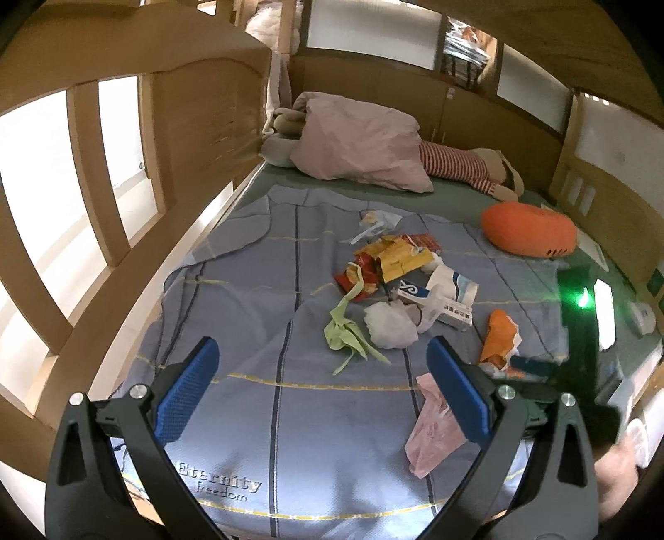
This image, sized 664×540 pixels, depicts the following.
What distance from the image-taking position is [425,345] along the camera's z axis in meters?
0.331

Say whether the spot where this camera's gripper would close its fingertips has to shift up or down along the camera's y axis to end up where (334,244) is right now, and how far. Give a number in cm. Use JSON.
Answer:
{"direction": "up", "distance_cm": 8.1}

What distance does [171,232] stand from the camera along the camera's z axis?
37.7cm

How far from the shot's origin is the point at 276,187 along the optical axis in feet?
2.176

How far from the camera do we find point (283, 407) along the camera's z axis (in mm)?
249

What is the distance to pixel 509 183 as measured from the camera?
93.5cm

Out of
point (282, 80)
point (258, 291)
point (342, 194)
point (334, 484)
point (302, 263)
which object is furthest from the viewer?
point (282, 80)

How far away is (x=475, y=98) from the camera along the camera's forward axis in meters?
1.006

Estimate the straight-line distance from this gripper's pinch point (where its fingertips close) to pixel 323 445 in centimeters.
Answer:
17.3

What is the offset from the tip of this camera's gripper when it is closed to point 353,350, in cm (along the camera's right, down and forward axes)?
(3.9, 6.6, 17.1)

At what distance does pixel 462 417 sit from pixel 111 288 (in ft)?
1.160

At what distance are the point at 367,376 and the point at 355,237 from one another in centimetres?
30.0

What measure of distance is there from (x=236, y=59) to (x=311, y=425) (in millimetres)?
737

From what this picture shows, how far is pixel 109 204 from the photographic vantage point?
0.215m

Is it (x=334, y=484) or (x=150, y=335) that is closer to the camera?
(x=334, y=484)

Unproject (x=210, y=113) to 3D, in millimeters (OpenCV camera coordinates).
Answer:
(-233, -323, 425)

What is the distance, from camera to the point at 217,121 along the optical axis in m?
0.468

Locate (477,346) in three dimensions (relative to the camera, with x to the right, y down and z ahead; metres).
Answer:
(0.243, 0.122, 0.333)

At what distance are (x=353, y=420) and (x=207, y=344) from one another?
0.217 metres

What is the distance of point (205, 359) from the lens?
0.091 metres

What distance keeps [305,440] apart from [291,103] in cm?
112.2

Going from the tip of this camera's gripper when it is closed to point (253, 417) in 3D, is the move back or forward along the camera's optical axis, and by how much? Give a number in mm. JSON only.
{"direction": "forward", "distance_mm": 104}

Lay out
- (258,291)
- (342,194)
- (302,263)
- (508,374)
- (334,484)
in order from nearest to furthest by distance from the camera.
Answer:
(334,484)
(508,374)
(258,291)
(302,263)
(342,194)

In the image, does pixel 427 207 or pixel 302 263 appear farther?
pixel 427 207

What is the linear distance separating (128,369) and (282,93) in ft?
3.516

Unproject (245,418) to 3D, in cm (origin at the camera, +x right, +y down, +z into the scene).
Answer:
(-8.2, 16.2, 23.1)

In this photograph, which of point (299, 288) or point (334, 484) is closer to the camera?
point (334, 484)
